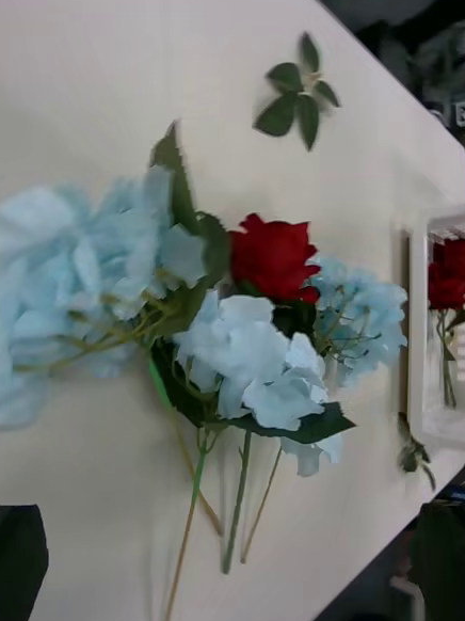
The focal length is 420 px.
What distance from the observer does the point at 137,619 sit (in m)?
0.305

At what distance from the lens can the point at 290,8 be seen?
448 mm

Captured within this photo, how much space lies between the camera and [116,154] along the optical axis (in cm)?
29.4

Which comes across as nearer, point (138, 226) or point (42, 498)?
point (138, 226)

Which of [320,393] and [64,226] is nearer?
[64,226]

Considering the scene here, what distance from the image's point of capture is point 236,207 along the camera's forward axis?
385 mm

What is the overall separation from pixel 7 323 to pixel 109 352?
0.318 ft

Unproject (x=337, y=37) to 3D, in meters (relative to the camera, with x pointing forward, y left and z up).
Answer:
(0.523, -0.133, 0.345)

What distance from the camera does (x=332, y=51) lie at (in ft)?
1.679

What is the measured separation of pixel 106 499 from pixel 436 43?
7.866 ft

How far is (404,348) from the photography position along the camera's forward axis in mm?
675

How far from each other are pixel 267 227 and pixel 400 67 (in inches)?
92.32

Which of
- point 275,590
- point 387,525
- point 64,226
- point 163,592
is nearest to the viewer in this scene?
point 64,226

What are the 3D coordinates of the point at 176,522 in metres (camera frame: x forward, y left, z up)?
(0.333, 0.045, -0.170)

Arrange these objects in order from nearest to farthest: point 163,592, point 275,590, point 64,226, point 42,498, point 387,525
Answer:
1. point 64,226
2. point 42,498
3. point 163,592
4. point 275,590
5. point 387,525

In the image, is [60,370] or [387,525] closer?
[60,370]

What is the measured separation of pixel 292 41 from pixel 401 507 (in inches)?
26.96

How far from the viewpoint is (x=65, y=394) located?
0.267 metres

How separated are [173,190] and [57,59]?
0.149m

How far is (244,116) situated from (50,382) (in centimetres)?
29.3

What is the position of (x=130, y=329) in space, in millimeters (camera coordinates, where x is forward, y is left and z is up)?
(222, 54, -10)

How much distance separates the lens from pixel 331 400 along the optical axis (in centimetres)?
50.8

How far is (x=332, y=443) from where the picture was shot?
0.960 feet
